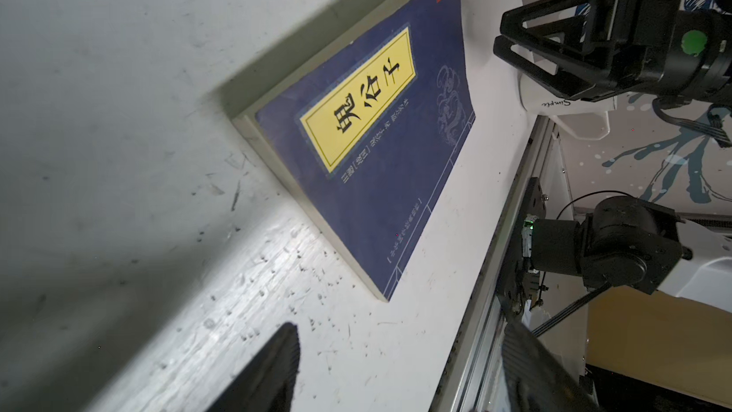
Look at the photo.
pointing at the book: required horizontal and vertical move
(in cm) 1.9 centimetres to the left; 3.4 centimetres up
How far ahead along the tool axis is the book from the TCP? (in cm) approximately 8.4 centimetres
